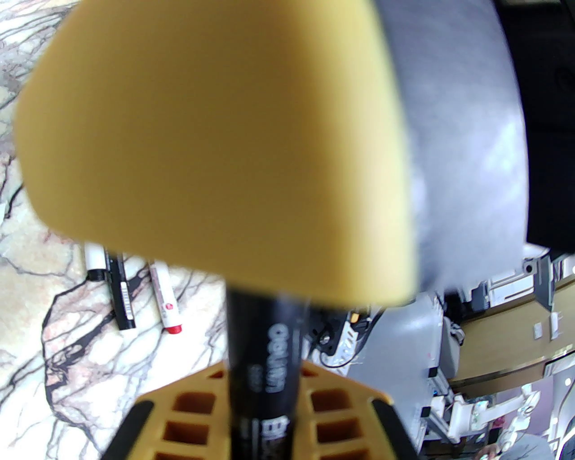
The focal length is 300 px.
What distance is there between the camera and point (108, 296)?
8.35 inches

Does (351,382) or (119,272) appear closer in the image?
(351,382)

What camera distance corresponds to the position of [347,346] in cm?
39.2

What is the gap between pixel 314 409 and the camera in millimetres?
70

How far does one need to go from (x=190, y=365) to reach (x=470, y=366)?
3.195 m

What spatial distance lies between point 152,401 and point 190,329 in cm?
20.3

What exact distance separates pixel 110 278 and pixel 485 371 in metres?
3.250

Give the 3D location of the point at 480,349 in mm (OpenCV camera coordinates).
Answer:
(2265, 1326, 2193)

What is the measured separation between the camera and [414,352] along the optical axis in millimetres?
551

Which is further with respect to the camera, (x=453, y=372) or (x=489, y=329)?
(x=489, y=329)

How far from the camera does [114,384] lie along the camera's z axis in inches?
7.36

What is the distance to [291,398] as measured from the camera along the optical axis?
0.053m

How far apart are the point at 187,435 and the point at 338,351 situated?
1.194 ft

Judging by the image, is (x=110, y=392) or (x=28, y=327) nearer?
(x=28, y=327)

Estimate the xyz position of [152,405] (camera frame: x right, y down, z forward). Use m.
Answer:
(-0.026, 0.045, 0.058)

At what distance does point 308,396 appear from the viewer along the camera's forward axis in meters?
0.065

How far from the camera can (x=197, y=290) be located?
27.2 centimetres

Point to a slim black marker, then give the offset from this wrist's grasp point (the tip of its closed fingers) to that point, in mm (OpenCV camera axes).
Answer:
[262, 341], offset (5, -24, -42)
